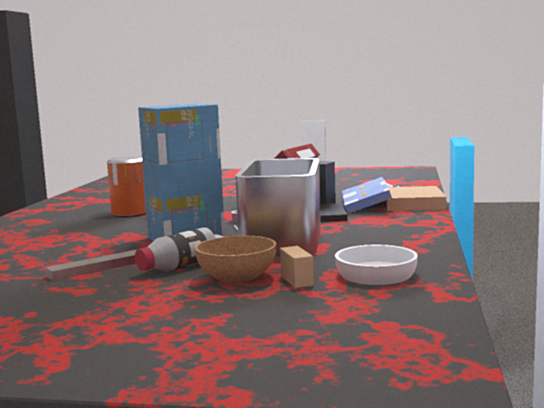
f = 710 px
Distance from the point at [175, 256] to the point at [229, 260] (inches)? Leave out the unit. 4.5
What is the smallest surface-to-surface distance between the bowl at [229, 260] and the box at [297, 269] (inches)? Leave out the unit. 0.2
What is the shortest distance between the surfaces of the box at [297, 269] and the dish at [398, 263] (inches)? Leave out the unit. 1.5
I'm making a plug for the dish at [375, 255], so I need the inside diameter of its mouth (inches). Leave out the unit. 3.9
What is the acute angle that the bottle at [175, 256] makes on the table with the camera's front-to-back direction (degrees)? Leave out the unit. 47
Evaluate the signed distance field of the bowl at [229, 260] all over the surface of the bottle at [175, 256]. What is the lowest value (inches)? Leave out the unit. 1.1
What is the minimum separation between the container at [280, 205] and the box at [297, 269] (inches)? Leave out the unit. 3.7
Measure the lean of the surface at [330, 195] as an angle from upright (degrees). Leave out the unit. 0
